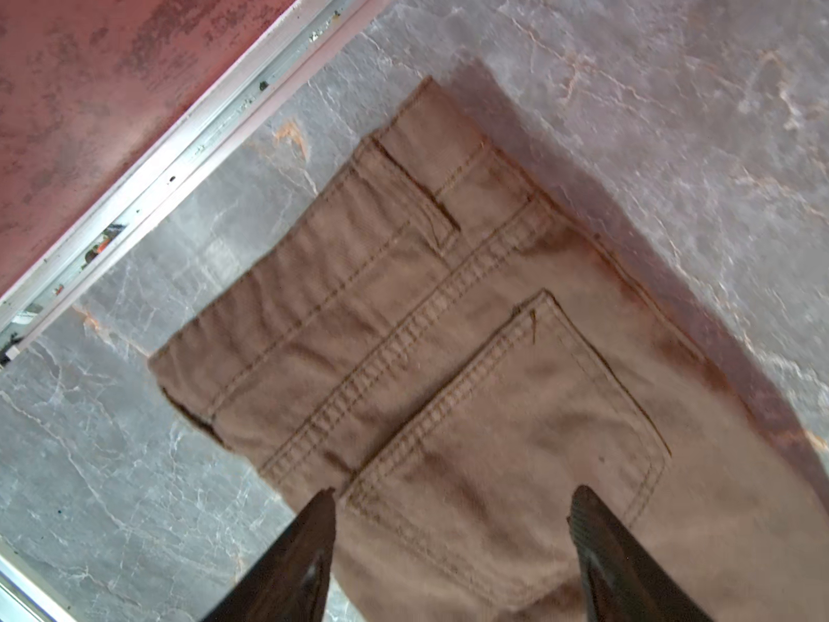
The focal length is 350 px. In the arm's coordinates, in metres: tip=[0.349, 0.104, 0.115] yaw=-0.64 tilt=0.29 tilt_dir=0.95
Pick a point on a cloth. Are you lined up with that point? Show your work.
Cloth: at (438, 361)
Going straight down, the gripper lands at: (451, 385)
Offset right in the picture ≈ -0.006 m
Offset up in the picture ≈ 0.012 m
Picture right, in the arm's axes = (cos(yaw), sin(yaw)) = (cos(-0.64), sin(-0.64)) = (0.802, -0.597)
Picture up, in the arm's axes = (-sin(yaw), cos(yaw)) = (0.597, 0.802)
Move = offset right * picture right + offset up * picture up = -0.006 * (0.802, -0.597) + 0.012 * (0.597, 0.802) = (0.002, 0.013) m
Target = tip + move = (0.349, 0.104) + (0.002, 0.013) = (0.351, 0.117) m
Length of the move = sqrt(0.002^2 + 0.013^2) = 0.013 m
Lined up (within 0.02 m)? 0.013 < 0.02, so yes
